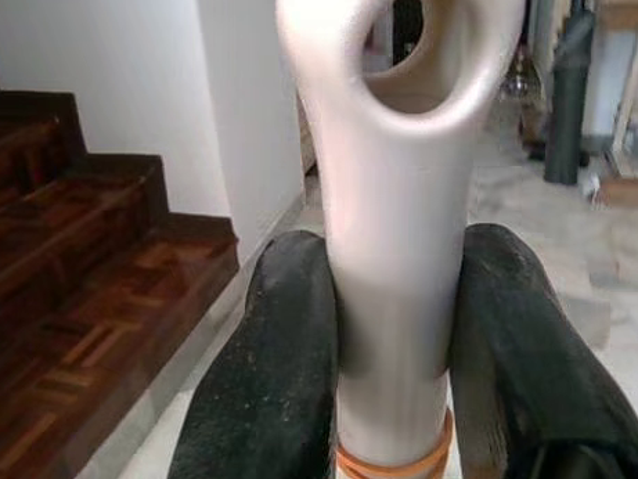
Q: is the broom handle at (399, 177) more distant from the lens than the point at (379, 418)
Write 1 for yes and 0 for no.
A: 0
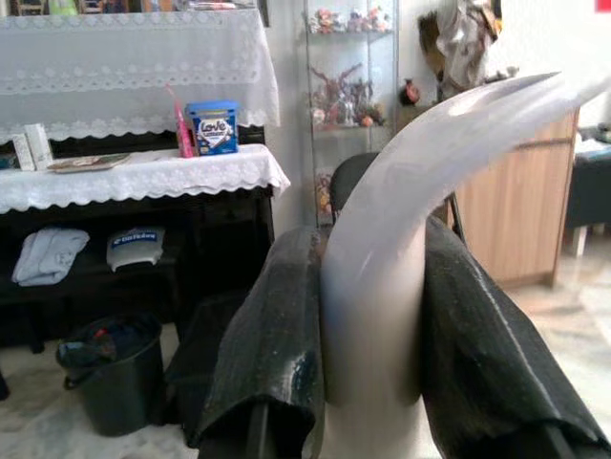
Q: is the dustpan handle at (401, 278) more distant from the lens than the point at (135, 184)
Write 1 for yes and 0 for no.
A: 0
